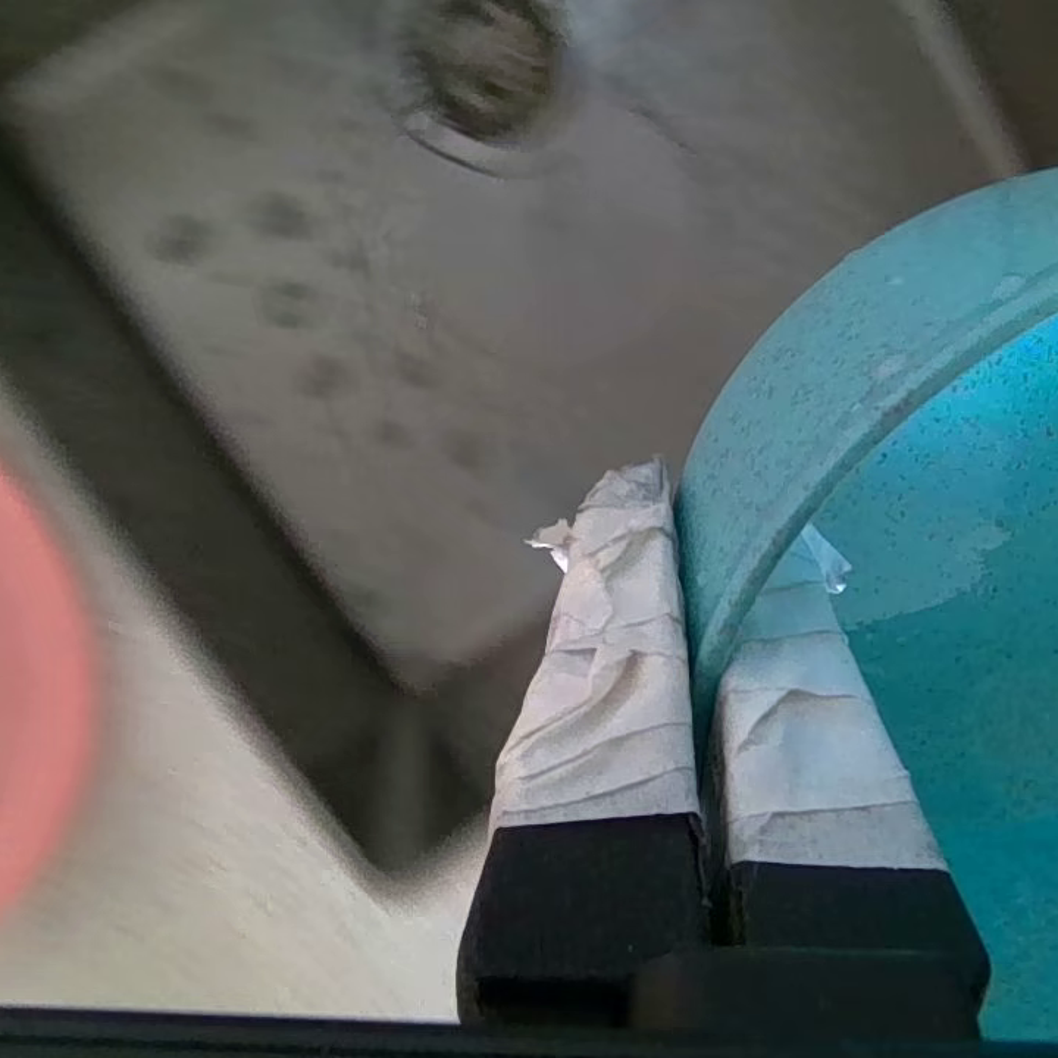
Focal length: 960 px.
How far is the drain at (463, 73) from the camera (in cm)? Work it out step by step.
True size: about 8.2 cm
Opposite edges: (409, 73), (557, 73)
Size in the image = 557 - 409 = 148 px
Depth = focal length * true size / size in the image = 960 * 8.2 / 148 = 53.2 cm
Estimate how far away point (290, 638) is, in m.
0.427
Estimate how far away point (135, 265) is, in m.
0.493
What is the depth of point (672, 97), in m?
0.545
